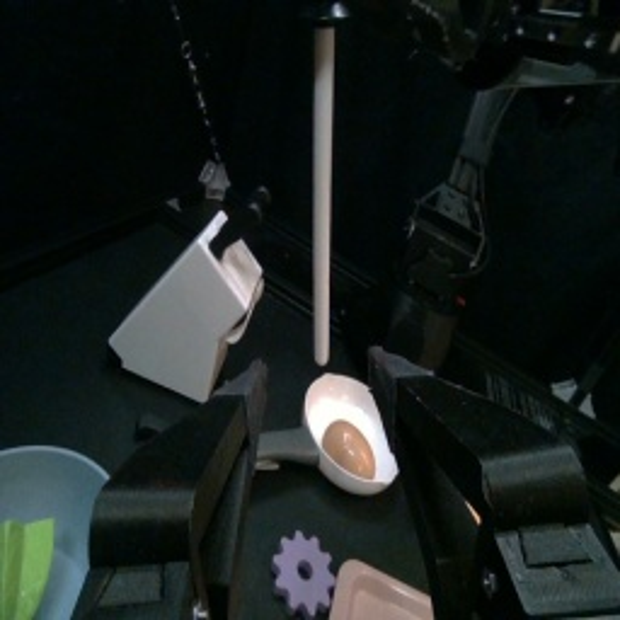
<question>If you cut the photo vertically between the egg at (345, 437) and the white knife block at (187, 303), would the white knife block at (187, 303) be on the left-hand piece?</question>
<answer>yes</answer>
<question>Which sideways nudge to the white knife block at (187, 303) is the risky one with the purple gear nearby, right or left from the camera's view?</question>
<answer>right</answer>
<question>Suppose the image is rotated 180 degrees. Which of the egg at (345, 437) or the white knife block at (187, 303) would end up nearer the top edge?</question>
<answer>the egg</answer>
